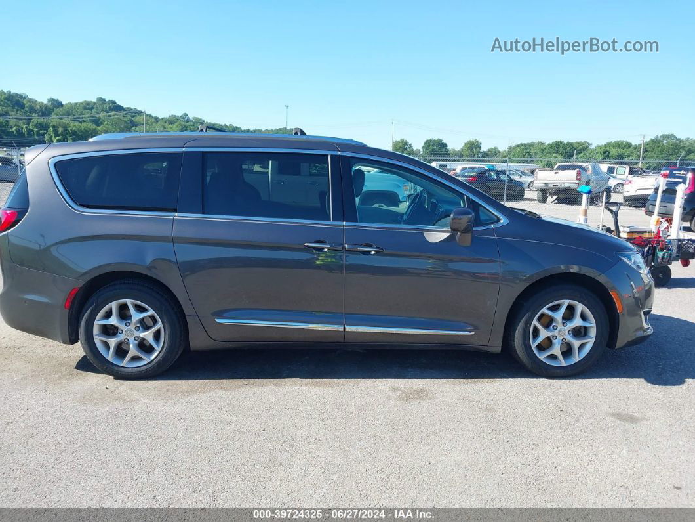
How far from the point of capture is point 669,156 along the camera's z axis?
1455 inches

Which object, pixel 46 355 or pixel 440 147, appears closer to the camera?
pixel 46 355

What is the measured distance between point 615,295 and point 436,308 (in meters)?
1.42

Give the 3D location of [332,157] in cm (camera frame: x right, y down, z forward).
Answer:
(-12, -80, 422)

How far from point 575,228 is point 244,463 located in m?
3.09

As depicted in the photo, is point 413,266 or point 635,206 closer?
point 413,266

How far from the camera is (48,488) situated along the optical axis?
2.82 meters

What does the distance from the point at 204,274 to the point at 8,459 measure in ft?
5.46

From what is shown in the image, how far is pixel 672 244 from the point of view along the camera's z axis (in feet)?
24.5

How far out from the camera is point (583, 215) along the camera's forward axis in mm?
8406

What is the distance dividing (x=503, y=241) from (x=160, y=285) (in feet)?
8.73

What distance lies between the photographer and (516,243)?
4164mm

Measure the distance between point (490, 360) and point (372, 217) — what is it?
1.69 metres

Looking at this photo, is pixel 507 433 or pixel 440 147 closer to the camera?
pixel 507 433

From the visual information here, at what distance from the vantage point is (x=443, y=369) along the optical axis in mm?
4473

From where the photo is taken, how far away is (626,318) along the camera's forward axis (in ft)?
14.0

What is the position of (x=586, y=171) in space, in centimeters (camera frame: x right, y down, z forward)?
(1093, -408, 2475)

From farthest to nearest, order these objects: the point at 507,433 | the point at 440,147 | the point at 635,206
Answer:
the point at 440,147 → the point at 635,206 → the point at 507,433

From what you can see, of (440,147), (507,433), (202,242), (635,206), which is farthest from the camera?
(440,147)

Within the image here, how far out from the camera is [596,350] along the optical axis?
427 cm

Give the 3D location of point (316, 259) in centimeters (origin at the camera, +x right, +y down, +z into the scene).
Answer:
(-23, -1, 405)

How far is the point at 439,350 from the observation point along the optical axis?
480 cm

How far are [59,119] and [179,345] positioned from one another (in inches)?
2452
